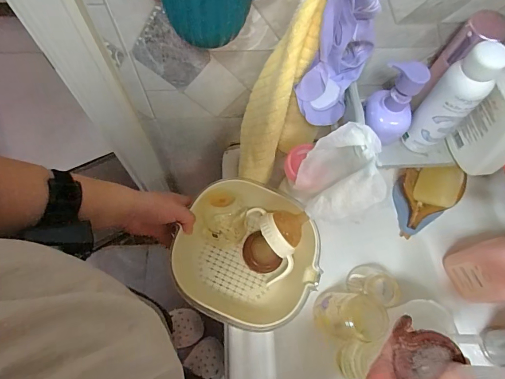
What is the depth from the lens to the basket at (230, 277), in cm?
51.6
